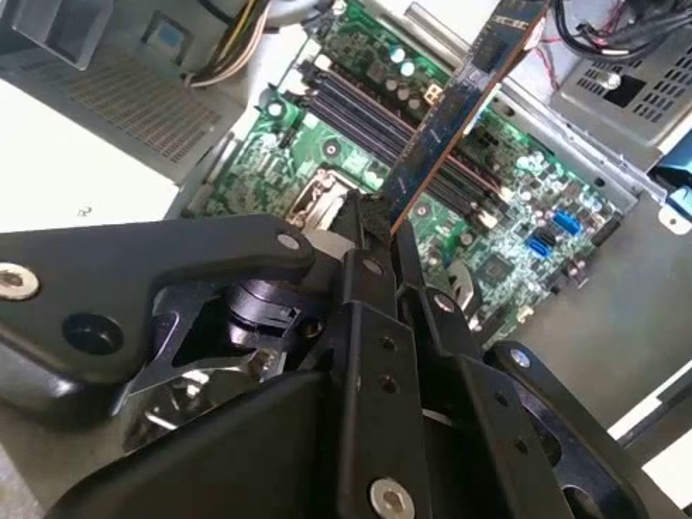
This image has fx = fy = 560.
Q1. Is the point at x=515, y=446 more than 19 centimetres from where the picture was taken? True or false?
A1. false

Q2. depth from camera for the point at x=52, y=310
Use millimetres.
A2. 68 millimetres

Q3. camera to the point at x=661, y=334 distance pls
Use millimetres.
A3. 304 millimetres

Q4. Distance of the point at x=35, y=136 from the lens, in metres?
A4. 0.220 metres

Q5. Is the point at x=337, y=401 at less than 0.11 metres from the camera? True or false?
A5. true

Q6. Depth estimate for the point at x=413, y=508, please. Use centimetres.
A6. 6.4 centimetres

